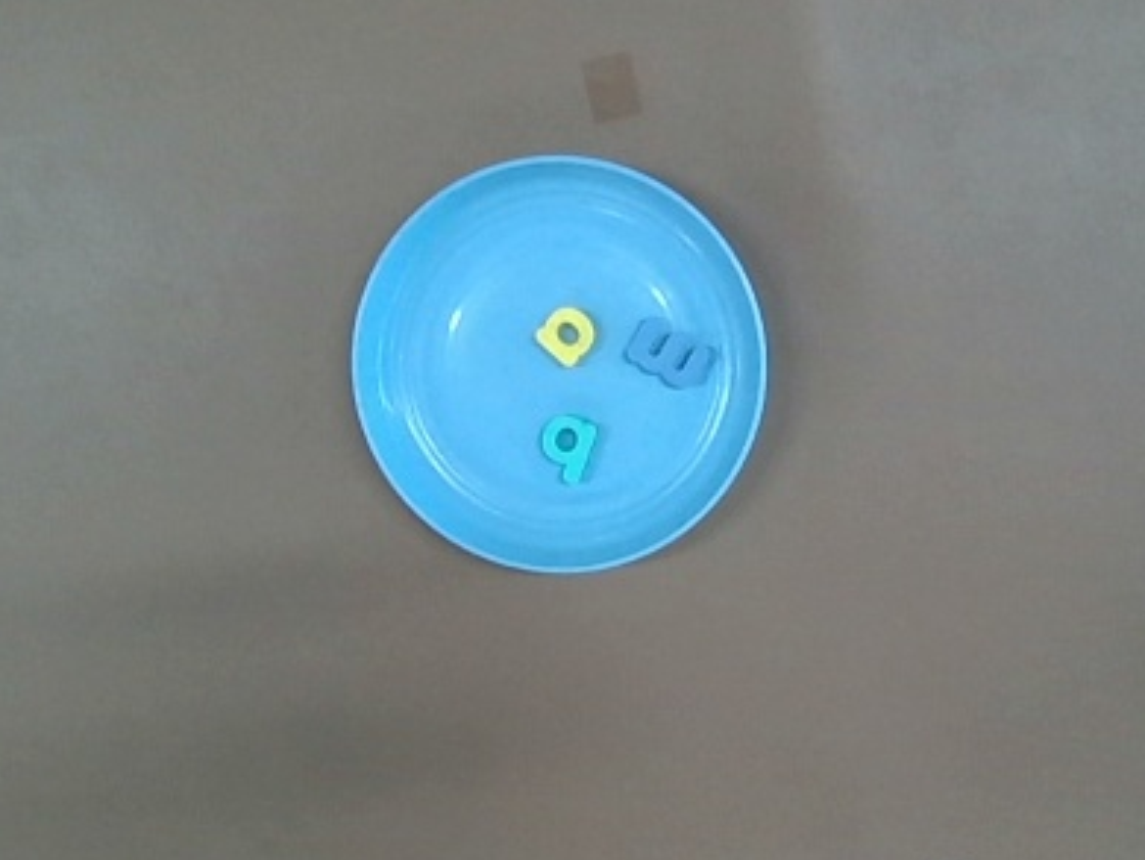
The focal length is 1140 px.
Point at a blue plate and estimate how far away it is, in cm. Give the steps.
Location: (553, 441)
Opposite edges: (559, 157), (559, 570)
Size in the image = 570 - 157 = 413 px
Physical size ≈ 19.8 cm
Distance = focal length · physical size / size in the image = 1140 · 19.8 / 413 = 54.7 cm
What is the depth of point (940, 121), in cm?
54.5
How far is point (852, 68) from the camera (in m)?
0.543
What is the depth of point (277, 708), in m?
0.589
